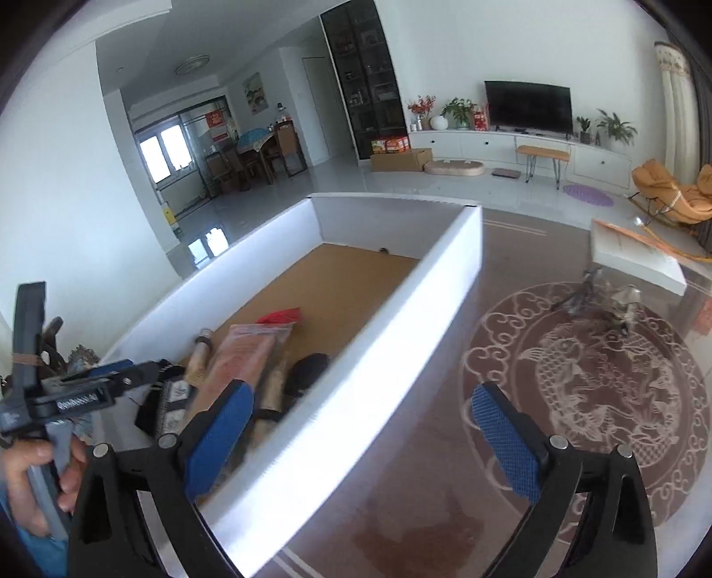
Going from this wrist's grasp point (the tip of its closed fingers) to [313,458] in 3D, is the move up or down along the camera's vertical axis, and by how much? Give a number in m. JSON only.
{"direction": "down", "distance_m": 0.055}

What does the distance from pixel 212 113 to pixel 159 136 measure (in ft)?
3.902

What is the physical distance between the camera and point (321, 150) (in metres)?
4.052

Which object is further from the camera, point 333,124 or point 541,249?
point 333,124

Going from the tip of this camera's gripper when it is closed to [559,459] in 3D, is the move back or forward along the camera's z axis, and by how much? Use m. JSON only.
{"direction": "back", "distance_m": 0.076}

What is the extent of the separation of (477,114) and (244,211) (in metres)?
2.824

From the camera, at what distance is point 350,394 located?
16.1cm

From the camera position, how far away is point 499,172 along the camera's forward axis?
212.7 centimetres

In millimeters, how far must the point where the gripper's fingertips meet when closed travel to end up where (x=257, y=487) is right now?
81

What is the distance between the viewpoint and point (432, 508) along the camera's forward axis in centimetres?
15.1

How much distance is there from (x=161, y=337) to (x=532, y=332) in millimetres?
473

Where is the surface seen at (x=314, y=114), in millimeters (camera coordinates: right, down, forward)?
(-755, -3155, 3689)

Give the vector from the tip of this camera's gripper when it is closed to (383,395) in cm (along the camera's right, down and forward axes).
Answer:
(1.6, 3.1, 6.8)

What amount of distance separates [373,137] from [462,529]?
360.6 centimetres

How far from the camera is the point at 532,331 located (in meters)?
0.246

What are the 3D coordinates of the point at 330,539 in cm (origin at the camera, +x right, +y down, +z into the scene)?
(-2.2, 17.1, 14.4)

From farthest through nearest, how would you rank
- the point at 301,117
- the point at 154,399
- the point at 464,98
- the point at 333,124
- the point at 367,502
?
1. the point at 333,124
2. the point at 301,117
3. the point at 464,98
4. the point at 154,399
5. the point at 367,502

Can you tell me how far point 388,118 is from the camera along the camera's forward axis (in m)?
2.683

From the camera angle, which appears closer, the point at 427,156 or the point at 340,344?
the point at 340,344

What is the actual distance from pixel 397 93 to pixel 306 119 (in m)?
1.895

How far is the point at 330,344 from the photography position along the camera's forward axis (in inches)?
11.62

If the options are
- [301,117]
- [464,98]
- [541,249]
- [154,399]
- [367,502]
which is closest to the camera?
[367,502]

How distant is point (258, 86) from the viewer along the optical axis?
133.62 inches

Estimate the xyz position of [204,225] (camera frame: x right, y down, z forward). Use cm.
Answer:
(-203.2, -105.2, 305.8)

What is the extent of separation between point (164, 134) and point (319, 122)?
300.6 centimetres

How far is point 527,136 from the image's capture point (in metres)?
1.827

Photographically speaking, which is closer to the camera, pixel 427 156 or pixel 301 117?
pixel 427 156
